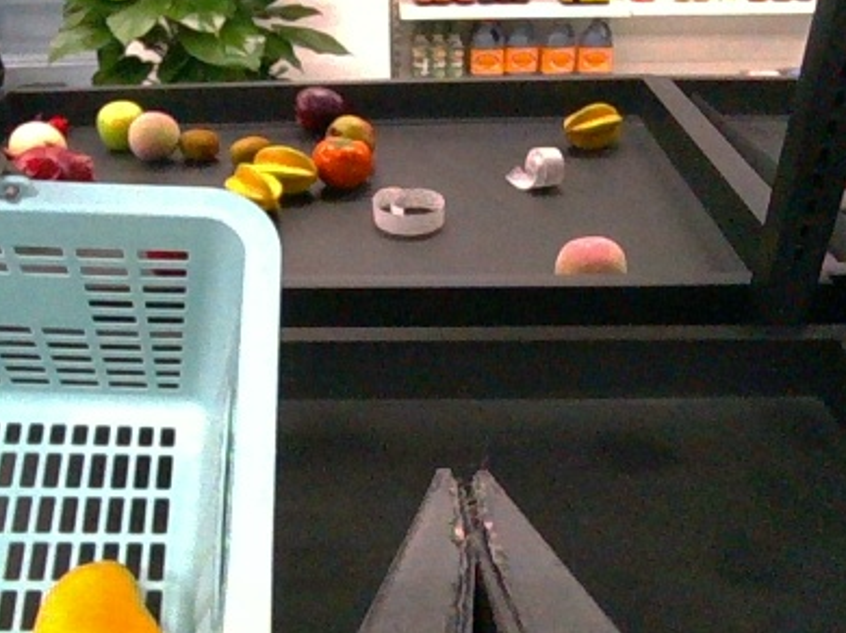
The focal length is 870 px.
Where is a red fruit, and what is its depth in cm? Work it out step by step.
Position in the image: (343, 163)
Edge pixels: (315, 164), (372, 164)
Span in the image = 372 - 315 = 57 px
Physical span ~ 7.9 cm
Depth = focal length * physical span / span in the image = 870 * 7.9 / 57 = 120.6 cm
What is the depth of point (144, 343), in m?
0.50
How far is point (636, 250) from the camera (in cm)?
107.4
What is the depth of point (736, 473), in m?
0.74
